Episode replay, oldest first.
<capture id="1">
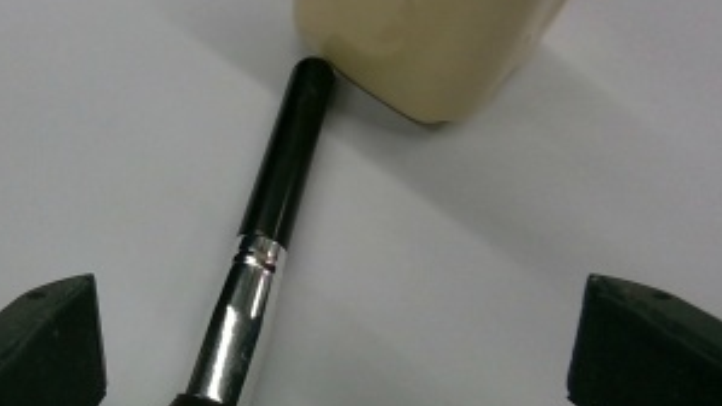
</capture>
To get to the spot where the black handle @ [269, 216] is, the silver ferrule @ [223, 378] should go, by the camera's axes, 1 cm right, 4 cm up and 2 cm forward.
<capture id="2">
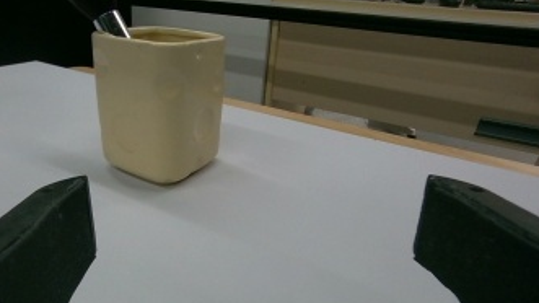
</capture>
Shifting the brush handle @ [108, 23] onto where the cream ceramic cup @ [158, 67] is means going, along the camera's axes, 4 cm right, 4 cm down and 2 cm back.
